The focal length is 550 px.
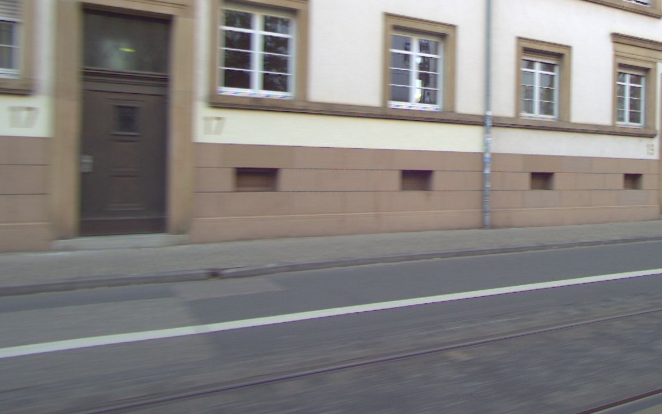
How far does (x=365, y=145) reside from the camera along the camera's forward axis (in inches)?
428

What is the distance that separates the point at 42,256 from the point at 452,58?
810 cm

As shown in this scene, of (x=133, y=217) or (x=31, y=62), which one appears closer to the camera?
(x=31, y=62)

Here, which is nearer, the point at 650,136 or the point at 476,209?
the point at 476,209

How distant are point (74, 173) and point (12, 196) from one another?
866mm

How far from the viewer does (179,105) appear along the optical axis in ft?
31.1

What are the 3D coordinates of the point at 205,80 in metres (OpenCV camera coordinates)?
(-2.08, -2.07, 9.60)

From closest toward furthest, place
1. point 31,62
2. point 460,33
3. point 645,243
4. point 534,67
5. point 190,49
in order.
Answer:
point 31,62 → point 190,49 → point 645,243 → point 460,33 → point 534,67

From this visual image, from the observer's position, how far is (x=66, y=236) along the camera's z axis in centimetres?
906

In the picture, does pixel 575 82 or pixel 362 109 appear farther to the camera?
pixel 575 82

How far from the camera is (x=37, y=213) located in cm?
893

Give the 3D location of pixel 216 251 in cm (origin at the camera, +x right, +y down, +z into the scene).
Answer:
(-172, 64, 890)

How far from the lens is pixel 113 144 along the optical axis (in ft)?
31.2

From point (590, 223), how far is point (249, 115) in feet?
27.2

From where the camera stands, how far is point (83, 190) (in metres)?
9.38

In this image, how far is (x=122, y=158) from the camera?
957cm

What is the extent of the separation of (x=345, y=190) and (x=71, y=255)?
462 cm

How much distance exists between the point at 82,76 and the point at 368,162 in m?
5.06

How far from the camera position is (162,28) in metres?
11.2

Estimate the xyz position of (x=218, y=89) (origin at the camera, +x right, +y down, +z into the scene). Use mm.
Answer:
(-1932, -1988, 9910)

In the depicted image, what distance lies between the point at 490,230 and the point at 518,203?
72.7 inches

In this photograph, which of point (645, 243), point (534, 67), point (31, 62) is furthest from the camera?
point (534, 67)

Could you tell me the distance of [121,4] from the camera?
9069mm
